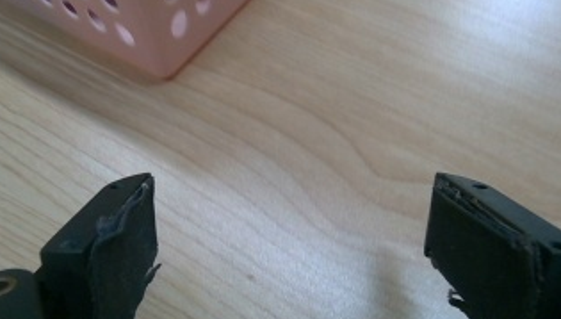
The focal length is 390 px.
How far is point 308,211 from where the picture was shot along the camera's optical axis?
0.436 feet

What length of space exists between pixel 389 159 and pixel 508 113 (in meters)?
0.053

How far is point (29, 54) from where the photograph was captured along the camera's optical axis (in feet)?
0.554

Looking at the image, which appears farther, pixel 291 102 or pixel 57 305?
pixel 291 102

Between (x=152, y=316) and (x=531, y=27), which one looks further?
(x=531, y=27)

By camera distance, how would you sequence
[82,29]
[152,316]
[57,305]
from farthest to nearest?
[82,29] → [152,316] → [57,305]

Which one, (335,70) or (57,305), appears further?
(335,70)

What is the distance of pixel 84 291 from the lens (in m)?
0.062

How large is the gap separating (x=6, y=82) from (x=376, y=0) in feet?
0.557

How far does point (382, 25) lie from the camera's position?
0.178 m

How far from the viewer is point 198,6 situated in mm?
150

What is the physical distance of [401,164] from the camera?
14.2cm

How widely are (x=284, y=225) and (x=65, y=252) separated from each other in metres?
0.079

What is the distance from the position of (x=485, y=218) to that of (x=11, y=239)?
0.466ft

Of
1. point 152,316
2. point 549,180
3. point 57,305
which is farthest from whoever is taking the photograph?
point 549,180

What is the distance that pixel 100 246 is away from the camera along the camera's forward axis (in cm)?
6.5

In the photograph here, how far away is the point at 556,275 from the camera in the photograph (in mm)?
64

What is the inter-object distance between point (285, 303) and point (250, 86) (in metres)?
0.087

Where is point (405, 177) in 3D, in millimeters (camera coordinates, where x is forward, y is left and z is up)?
(140, -44, -6)

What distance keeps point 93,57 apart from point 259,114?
8.0cm

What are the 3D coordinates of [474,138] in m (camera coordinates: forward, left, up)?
(0.148, -0.072, 0.008)

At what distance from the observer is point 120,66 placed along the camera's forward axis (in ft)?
0.541

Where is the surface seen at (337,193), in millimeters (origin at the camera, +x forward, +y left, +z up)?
(136, -20, -12)
